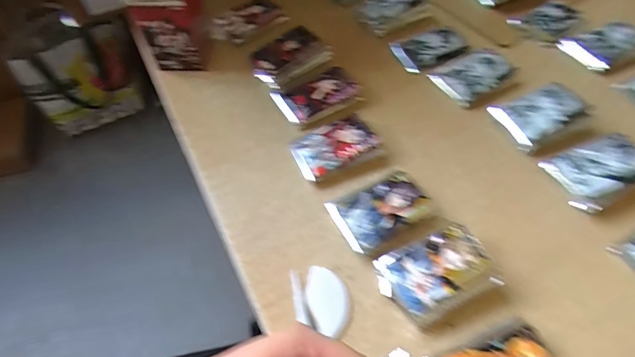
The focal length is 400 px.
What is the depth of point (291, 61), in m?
0.49
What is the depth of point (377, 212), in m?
0.40
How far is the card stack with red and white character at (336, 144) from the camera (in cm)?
44.6
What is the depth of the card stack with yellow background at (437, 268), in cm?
36.8
